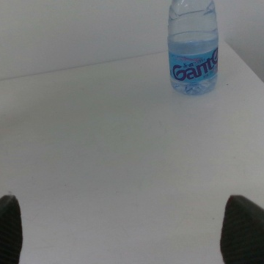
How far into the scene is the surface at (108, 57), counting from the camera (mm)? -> 621
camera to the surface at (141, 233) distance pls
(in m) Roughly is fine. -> 0.29
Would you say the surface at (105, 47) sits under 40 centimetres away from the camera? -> no
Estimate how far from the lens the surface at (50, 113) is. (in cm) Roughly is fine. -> 48
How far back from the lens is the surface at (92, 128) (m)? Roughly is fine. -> 0.43
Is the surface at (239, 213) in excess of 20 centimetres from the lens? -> no
